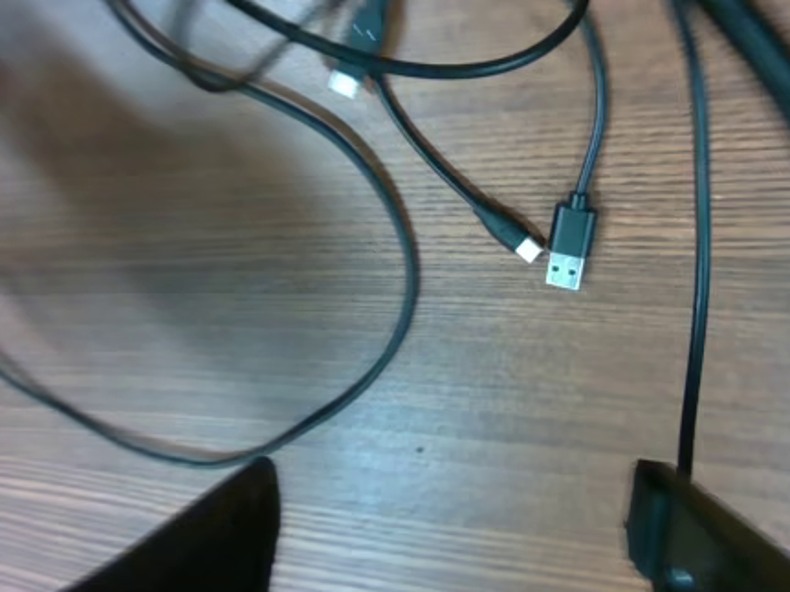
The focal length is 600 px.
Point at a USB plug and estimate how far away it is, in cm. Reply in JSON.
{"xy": [572, 231], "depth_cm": 21.2}
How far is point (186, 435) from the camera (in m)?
0.302
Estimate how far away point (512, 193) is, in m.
0.218
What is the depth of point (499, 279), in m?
0.230
